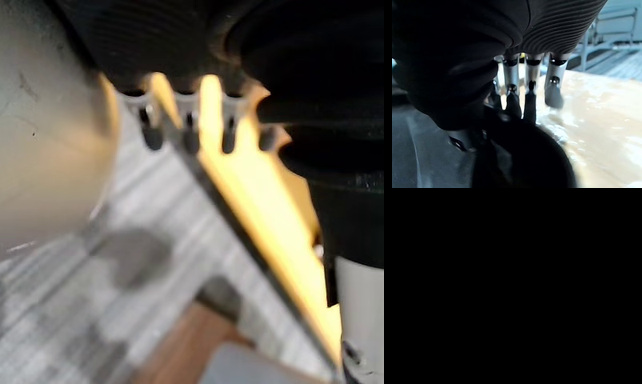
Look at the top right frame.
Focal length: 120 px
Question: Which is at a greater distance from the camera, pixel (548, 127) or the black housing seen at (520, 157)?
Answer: Pixel (548, 127)

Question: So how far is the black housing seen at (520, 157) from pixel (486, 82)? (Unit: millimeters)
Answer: Around 56 mm

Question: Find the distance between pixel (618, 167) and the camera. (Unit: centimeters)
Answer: Around 11.2 cm

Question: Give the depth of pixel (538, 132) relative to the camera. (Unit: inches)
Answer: Around 2.9 in

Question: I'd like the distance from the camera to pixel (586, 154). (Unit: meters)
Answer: Around 0.091 m

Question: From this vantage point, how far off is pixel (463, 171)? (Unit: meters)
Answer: Around 0.082 m

